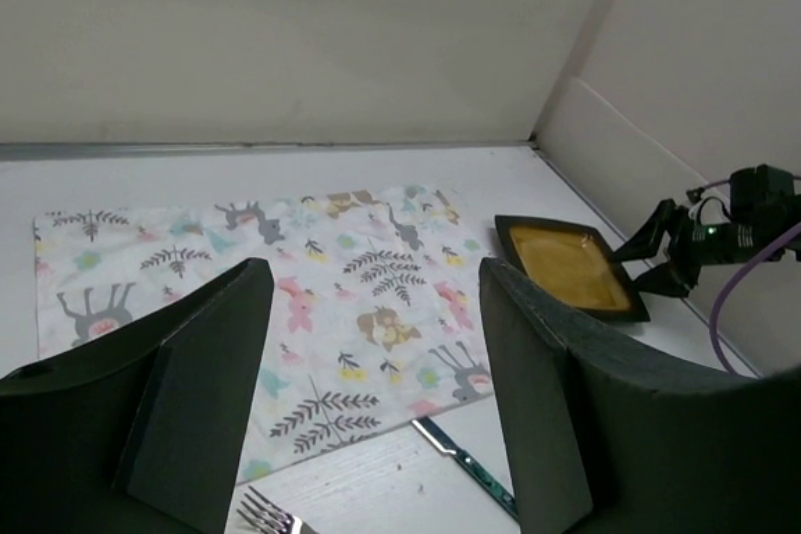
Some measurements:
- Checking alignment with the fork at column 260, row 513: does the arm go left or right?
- My answer: left.
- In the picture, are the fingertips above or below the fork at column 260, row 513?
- The fingertips appear above the fork at column 260, row 513 in the picture.
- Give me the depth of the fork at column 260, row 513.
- The fork at column 260, row 513 sits about 0.435 m away.
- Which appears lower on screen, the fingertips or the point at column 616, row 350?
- In the photo, the point at column 616, row 350 appears lower than the fingertips.
